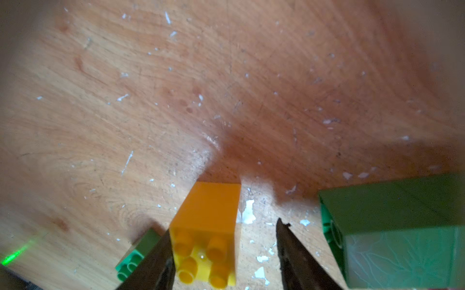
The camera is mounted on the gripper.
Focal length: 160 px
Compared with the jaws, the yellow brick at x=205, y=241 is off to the left.
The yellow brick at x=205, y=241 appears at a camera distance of 8cm.
